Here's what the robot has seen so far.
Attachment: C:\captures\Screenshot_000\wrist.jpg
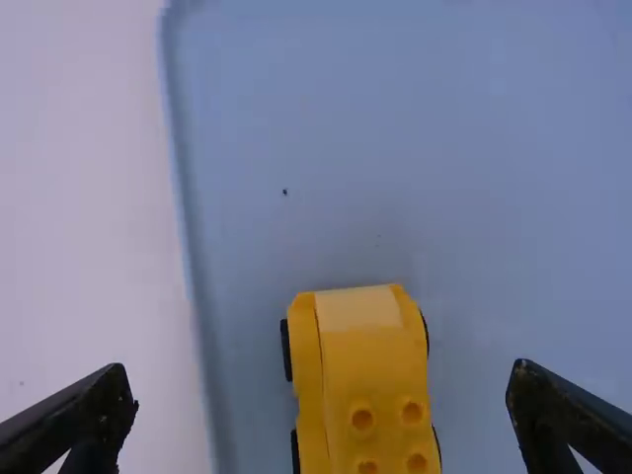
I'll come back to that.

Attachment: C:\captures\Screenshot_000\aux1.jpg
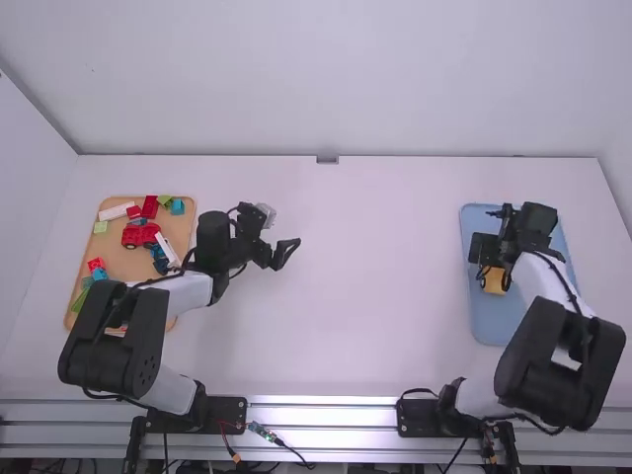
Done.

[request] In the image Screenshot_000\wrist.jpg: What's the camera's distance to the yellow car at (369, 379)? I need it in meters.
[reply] About 0.124 m
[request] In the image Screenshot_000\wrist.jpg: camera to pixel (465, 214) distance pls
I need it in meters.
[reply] About 0.191 m
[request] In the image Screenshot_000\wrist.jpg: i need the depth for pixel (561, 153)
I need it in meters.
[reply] About 0.197 m
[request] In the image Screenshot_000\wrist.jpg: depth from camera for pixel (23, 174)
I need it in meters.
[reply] About 0.180 m
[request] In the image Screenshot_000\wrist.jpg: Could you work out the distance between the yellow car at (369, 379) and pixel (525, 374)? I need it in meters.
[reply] About 0.050 m
